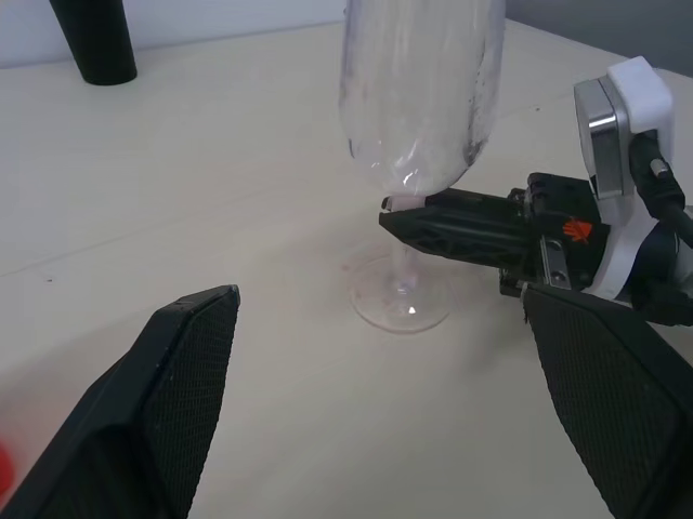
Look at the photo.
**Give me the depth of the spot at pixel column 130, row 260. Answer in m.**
about 0.288 m

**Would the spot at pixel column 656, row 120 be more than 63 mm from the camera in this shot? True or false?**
true

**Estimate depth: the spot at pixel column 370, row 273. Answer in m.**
about 0.287 m

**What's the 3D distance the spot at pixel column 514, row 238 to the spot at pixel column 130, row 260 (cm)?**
about 24.3 cm

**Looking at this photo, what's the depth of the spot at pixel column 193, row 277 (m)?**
about 0.279 m

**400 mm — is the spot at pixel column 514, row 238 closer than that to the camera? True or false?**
true

